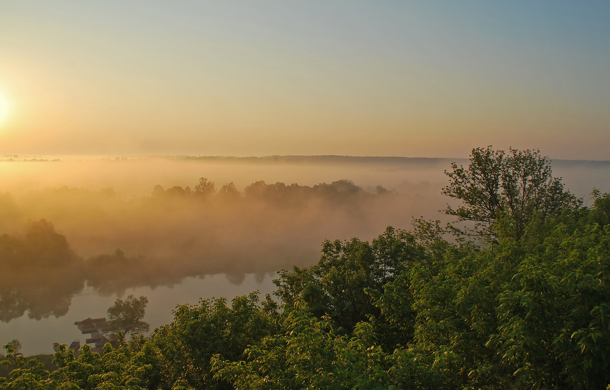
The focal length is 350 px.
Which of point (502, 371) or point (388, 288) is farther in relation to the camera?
point (388, 288)

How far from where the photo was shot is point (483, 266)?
51.0 ft

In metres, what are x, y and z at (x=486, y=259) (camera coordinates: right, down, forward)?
(8.29, 2.97, 15.88)

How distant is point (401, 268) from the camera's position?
27328mm

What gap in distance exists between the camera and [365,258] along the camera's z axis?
28.4 metres

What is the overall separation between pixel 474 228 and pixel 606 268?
3070cm

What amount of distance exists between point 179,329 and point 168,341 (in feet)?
4.03

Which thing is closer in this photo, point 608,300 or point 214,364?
point 608,300

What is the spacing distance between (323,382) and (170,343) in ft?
41.1

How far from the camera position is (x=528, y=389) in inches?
382

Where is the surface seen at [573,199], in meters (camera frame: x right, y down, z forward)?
(29.07, 0.49, 37.59)

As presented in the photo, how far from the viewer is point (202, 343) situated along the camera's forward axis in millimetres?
18391

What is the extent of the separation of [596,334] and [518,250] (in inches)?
297

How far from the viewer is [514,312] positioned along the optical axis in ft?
35.9

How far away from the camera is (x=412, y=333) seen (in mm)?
19391

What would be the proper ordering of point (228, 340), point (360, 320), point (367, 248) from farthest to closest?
point (367, 248), point (360, 320), point (228, 340)

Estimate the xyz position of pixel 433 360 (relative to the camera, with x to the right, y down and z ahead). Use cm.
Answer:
(427, 551, 1156)

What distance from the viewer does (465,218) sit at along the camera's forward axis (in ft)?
127

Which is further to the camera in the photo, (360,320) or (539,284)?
(360,320)

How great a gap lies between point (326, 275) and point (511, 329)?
18395 millimetres

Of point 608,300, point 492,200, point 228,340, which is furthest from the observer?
point 492,200

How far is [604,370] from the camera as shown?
8969mm

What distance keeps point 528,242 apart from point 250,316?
17.7m
